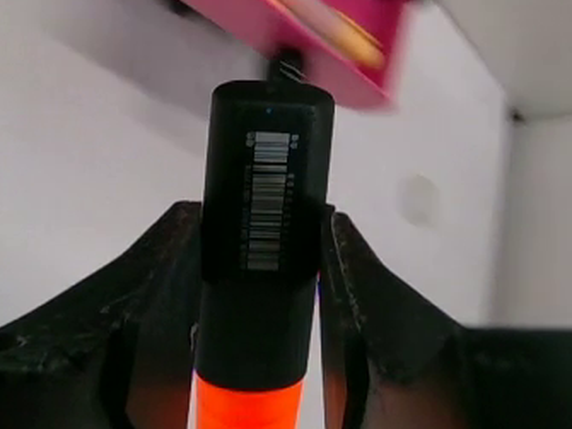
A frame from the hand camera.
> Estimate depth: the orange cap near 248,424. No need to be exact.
The camera is separated from the orange cap near 248,424 by 16 cm.
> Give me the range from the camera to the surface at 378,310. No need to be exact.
From the lens, the surface at 378,310 is about 9 cm away.
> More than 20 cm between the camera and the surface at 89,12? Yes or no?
Yes
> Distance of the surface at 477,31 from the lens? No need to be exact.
Measured from the camera, the surface at 477,31 is 85 cm away.
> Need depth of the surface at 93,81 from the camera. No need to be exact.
The z-distance from the camera to the surface at 93,81 is 43 cm.
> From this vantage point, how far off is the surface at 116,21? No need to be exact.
The surface at 116,21 lies at roughly 44 cm from the camera.
